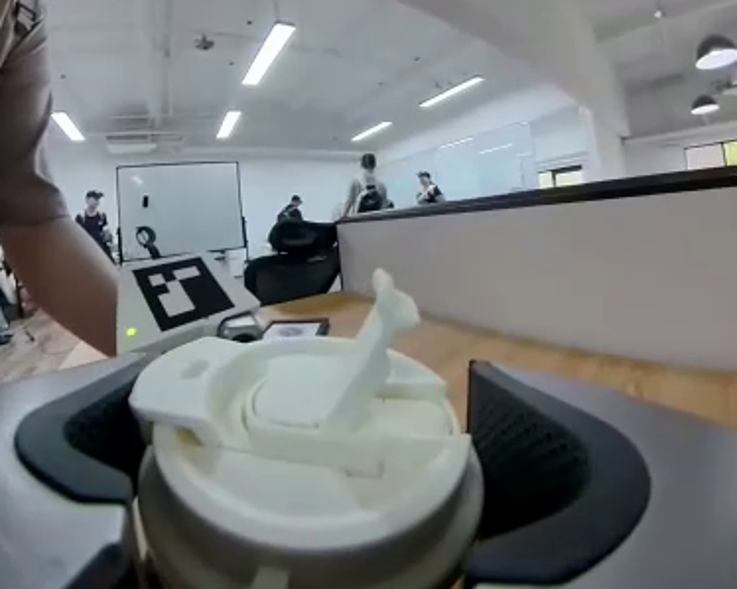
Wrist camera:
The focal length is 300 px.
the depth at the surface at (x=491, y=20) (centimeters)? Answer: 136.2
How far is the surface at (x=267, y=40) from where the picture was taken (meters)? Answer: 2.023
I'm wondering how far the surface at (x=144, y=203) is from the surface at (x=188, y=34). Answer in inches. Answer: 96.7
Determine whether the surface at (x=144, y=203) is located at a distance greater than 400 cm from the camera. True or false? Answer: False
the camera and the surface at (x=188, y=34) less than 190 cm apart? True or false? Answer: False
